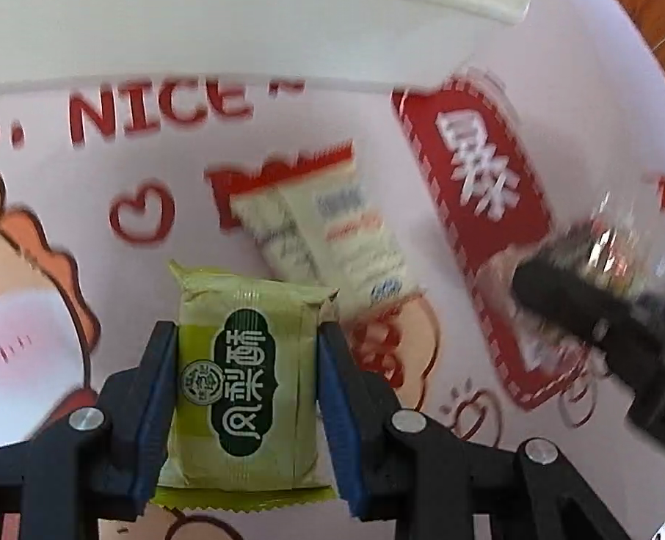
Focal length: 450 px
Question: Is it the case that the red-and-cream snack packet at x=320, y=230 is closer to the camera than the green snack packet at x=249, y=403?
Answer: No.

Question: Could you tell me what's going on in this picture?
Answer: A dark gripper is holding a green wrapped snack over a pale surface printed with cartoon drawings, hearts and lettering. A red-and-cream packet lies just behind it, and something in a clear, shiny wrapper is at the right beside another dark, blurry part. A plain whitish object runs across the top of the view.

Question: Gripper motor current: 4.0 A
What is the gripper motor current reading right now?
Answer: 4.0 A

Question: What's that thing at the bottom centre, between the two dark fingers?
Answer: A green snack packet

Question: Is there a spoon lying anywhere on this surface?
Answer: No, there is no spoon in view.

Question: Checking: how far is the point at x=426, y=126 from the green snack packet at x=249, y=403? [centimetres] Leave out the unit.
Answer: 20.0

